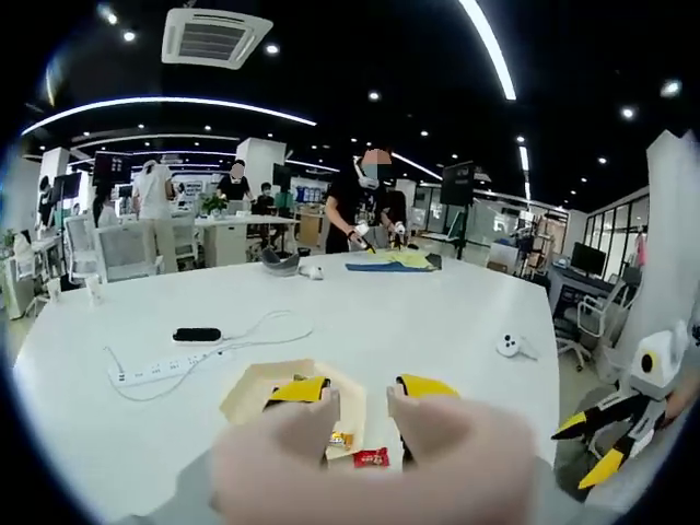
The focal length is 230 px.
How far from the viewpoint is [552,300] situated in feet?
6.947

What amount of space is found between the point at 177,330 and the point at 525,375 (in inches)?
31.17

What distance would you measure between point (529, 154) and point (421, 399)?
5166 mm

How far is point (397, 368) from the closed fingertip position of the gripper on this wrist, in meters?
0.344

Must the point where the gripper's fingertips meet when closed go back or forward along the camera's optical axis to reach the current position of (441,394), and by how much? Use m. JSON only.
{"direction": "back", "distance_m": 0.056}

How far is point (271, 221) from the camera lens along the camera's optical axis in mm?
2938

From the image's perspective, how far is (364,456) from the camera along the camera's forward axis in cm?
22.1

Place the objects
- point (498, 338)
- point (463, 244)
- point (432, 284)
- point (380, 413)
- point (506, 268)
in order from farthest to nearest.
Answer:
point (506, 268) > point (463, 244) > point (432, 284) > point (498, 338) > point (380, 413)

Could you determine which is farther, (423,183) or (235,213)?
(423,183)

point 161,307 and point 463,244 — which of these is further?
point 463,244

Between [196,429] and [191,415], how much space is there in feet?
0.094

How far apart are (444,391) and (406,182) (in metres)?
6.489

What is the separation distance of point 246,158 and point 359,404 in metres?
5.728

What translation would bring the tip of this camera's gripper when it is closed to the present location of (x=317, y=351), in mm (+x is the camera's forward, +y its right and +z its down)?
(327, -80, 118)

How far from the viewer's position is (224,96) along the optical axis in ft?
8.011

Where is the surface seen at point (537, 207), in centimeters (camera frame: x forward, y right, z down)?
(483.4, 498.8, -173.2)

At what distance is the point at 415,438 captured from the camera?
6.1 cm

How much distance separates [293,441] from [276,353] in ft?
1.338

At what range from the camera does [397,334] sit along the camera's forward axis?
558 mm

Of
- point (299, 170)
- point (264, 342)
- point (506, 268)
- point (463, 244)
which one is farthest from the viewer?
point (299, 170)

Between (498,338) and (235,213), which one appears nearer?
(498,338)

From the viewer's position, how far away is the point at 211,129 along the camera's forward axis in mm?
3733

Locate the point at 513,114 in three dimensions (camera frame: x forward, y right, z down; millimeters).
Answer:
(2236, 2282, -2279)

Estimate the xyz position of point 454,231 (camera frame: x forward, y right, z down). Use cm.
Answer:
(178.5, 79.8, -31.7)

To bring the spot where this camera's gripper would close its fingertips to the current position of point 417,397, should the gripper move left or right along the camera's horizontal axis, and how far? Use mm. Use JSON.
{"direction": "right", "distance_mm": 23}

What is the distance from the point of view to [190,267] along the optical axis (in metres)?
2.322

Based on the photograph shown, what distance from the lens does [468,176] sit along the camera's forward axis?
1.514 m
